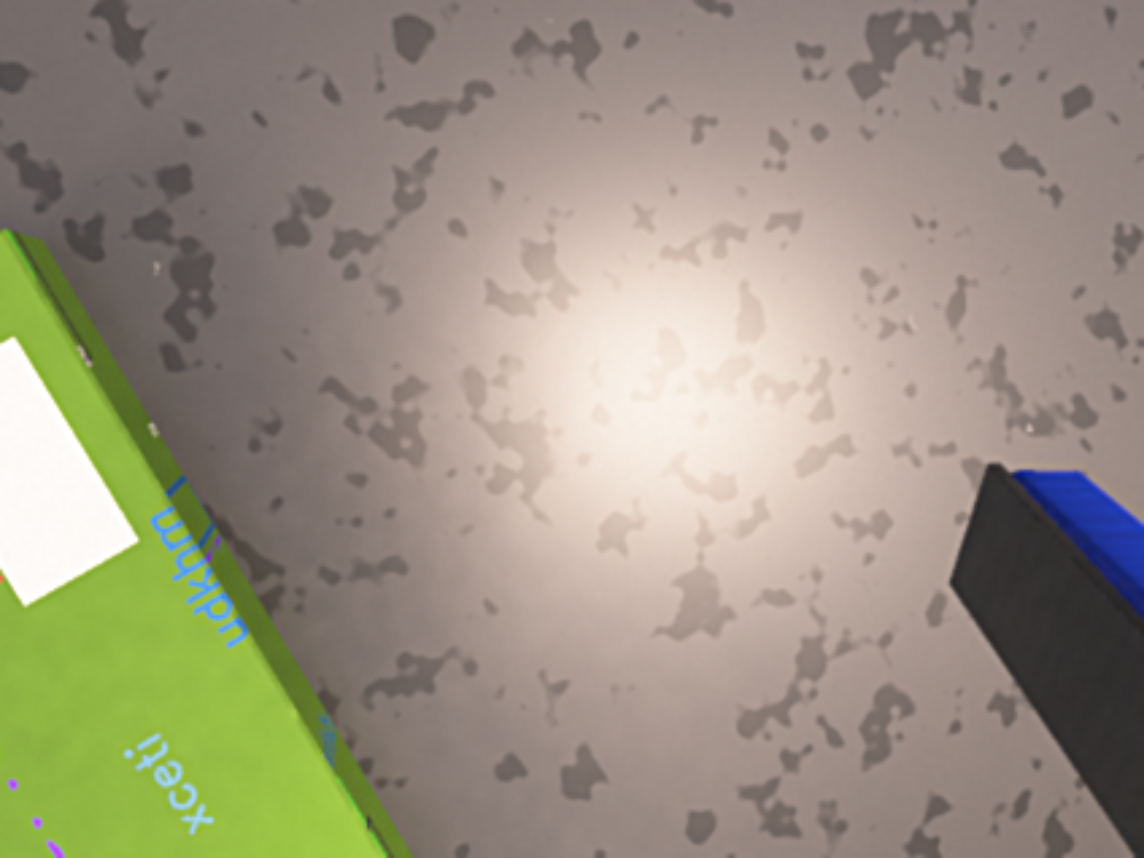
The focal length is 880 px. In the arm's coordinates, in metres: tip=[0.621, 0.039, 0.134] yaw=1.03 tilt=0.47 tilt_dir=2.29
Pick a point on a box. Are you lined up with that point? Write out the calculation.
Box: at (55, 597)
Where the gripper would land: (377, 412)
Offset right in the image ≈ -0.056 m
Offset up in the image ≈ -0.030 m
Image right, in the arm's axes = (cos(yaw), sin(yaw)) = (cos(1.03), sin(1.03)) = (0.515, 0.857)
Image up, in the arm's axes = (-sin(yaw), cos(yaw)) = (-0.857, 0.515)
Move = offset right × image right + offset up × image up = -0.056 × (0.515, 0.857) + (-0.030) × (-0.857, 0.515) = (-0.003, -0.063) m
New position = tip + move = (0.621, 0.039) + (-0.003, -0.063) = (0.618, -0.024) m
Length of the move = √((-0.003)² + (-0.063)²) = 0.063 m
Lined up (within 0.02 m)? 0.063 ≥ 0.02, so no
